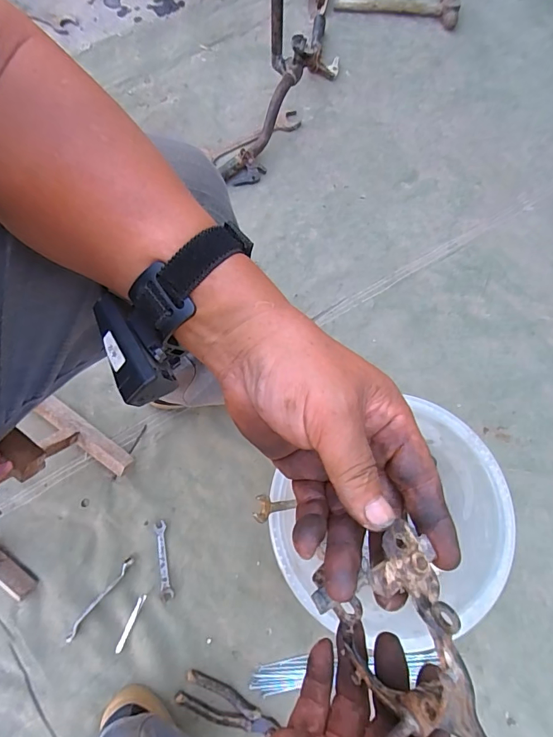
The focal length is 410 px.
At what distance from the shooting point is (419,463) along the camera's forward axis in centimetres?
20.8

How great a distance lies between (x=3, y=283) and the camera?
302mm

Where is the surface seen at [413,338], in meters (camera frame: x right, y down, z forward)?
(0.254, -0.055, 0.756)

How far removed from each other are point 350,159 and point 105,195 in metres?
0.793

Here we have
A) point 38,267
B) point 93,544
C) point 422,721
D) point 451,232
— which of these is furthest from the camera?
point 451,232

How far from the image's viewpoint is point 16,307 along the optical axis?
310mm

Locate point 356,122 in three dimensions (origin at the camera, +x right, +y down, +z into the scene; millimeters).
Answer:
(178, -546, 910)

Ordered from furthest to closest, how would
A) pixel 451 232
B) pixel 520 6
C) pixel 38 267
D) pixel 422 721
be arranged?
1. pixel 520 6
2. pixel 451 232
3. pixel 38 267
4. pixel 422 721

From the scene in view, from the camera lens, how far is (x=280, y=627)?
630mm

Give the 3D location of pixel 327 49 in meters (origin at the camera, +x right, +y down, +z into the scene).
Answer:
(0.121, -0.745, 0.960)

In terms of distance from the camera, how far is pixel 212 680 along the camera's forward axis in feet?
1.989

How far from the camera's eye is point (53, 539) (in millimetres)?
672

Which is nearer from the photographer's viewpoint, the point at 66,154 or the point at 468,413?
the point at 66,154

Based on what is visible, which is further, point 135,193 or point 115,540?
point 115,540

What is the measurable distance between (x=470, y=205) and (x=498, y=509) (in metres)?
0.589

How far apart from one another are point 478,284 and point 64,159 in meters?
0.764

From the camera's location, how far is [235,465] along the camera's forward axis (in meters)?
0.706

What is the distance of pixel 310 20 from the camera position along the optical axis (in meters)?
0.979

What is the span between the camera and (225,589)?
653 millimetres

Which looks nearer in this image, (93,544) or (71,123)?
(71,123)

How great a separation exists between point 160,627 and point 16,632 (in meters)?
0.208

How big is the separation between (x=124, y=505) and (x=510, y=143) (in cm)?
105.0

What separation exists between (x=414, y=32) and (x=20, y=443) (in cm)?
114.2
